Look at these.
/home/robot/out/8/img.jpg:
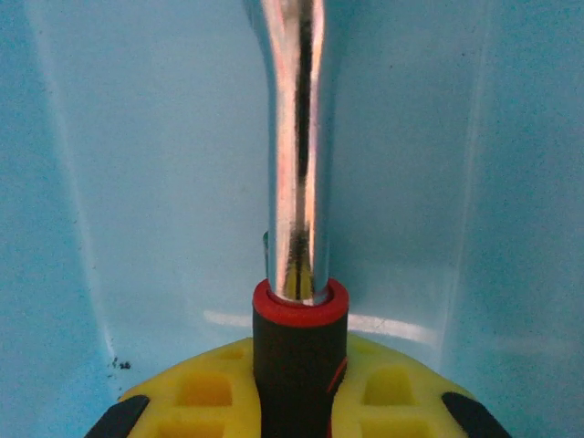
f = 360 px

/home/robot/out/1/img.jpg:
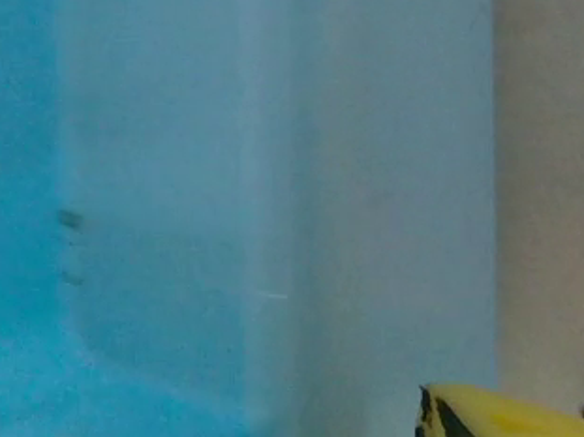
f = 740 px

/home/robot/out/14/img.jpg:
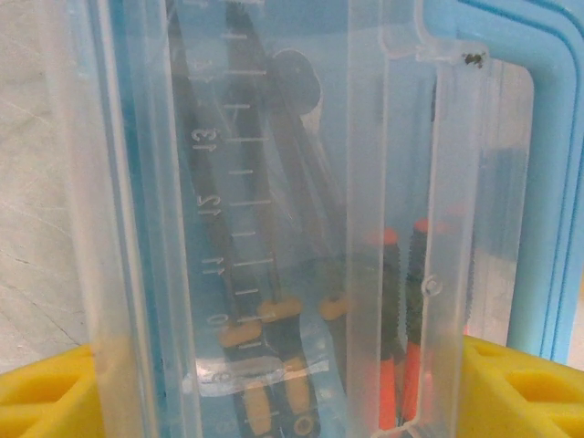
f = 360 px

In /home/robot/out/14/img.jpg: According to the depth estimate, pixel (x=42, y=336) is 0.16 m from the camera.
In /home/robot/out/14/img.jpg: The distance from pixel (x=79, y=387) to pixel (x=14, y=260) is 0.11 m.
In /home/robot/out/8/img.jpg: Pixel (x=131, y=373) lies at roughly 0.16 m from the camera.
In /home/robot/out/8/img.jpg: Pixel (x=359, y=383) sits 0.07 m from the camera.
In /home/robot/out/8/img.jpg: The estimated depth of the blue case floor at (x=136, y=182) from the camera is 0.13 m.
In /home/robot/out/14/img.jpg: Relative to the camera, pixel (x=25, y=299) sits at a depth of 0.15 m.
